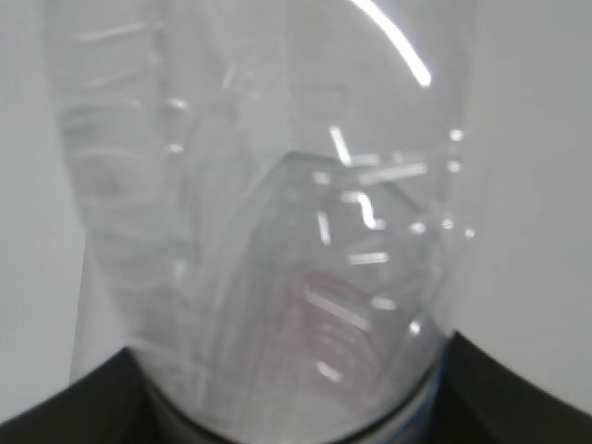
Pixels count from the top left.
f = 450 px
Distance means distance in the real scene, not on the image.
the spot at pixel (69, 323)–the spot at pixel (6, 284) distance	4.3 inches
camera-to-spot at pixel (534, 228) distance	13.6 inches
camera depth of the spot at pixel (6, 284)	15.1 inches
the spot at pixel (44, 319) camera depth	17.2 inches
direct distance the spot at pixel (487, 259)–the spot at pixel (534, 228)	1.7 inches
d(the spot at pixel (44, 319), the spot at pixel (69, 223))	3.8 inches
